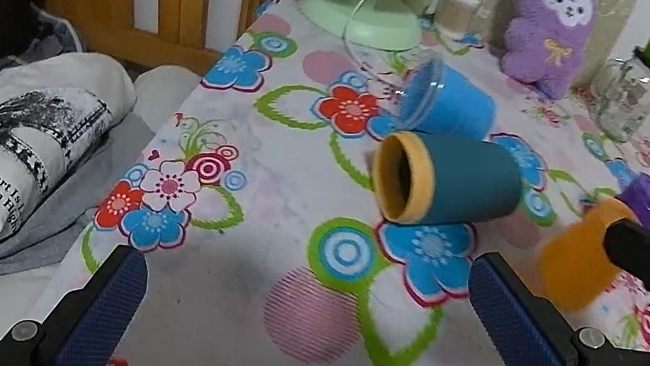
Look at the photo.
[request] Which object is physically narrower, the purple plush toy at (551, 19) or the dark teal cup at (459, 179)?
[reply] The dark teal cup.
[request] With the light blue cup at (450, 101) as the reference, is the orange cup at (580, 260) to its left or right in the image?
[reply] Right.
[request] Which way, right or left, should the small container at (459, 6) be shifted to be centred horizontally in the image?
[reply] Left.
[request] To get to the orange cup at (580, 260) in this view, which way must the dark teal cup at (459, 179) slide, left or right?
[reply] Right.
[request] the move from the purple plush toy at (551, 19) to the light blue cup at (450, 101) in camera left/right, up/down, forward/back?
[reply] 21.9 cm to the left, then 13.3 cm down, then 13.1 cm back.
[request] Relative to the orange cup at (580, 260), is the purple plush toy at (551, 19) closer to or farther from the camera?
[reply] Farther.
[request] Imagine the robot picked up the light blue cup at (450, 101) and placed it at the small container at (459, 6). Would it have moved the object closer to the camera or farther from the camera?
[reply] Farther.
